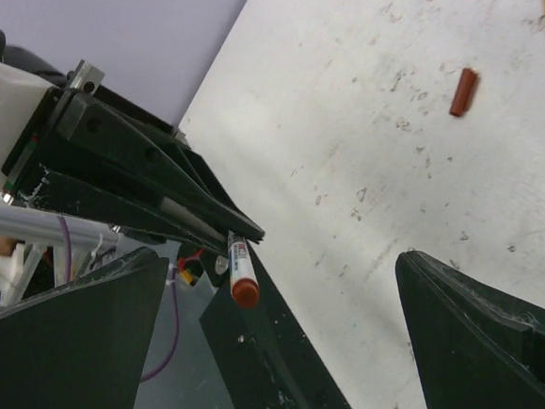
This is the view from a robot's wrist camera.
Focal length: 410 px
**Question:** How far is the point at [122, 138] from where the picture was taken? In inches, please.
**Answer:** ~8 inches

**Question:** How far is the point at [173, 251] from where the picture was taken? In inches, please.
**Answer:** ~27 inches

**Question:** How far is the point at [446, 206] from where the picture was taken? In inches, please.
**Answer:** ~13 inches

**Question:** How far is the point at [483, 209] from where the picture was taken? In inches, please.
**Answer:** ~12 inches

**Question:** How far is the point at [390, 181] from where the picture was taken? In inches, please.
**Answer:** ~15 inches

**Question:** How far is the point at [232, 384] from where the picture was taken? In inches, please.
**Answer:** ~19 inches

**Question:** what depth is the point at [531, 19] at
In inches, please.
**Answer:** ~13 inches

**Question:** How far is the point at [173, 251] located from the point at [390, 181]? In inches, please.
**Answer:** ~16 inches

